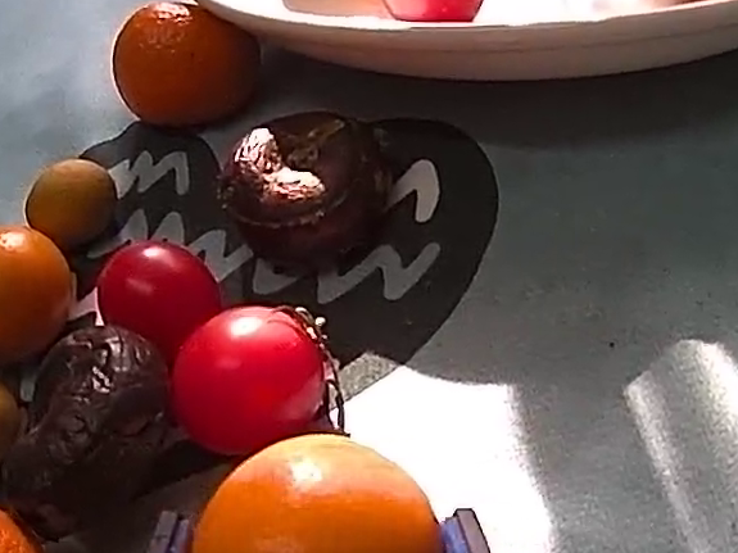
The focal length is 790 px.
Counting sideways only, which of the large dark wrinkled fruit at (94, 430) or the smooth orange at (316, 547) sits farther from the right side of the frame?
the large dark wrinkled fruit
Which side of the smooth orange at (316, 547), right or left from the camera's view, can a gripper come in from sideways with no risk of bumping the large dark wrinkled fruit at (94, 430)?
right
